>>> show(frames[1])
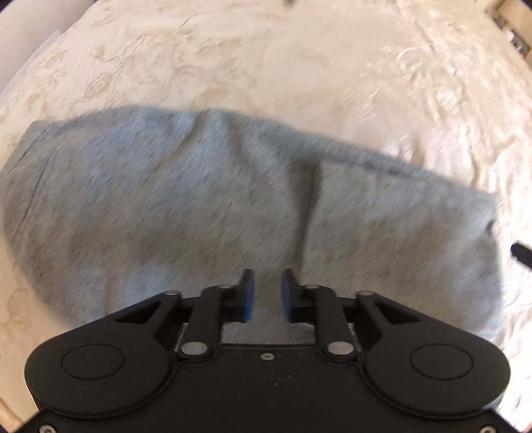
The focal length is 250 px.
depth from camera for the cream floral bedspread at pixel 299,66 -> 26.5 centimeters, roughly.
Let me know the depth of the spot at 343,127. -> 23.9 centimeters or so.
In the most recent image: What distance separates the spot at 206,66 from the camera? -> Maybe 25.8 centimeters.
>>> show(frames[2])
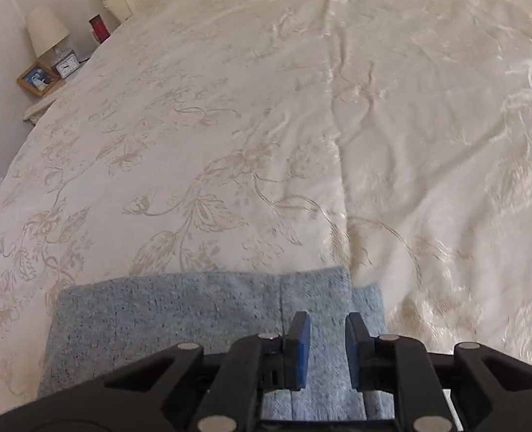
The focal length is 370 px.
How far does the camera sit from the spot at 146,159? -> It's about 48.6 centimeters away.
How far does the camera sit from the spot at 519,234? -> Looks like 22.9 centimeters.
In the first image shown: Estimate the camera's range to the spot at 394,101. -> About 26.1 centimeters.
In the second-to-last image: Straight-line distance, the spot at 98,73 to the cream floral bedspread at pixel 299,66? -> It's about 29.6 centimeters.
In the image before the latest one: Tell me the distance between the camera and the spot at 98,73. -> Roughly 25.4 centimeters.
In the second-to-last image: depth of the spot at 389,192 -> Roughly 20.9 centimeters.
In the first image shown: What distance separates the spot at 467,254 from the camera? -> Roughly 20.3 centimeters.
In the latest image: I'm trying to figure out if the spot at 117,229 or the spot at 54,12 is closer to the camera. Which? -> The spot at 117,229, I think.
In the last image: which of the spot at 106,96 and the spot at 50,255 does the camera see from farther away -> That would be the spot at 106,96.
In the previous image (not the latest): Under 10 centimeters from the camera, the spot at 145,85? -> No
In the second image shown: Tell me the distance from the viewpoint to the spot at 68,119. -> It's about 81.0 centimeters away.
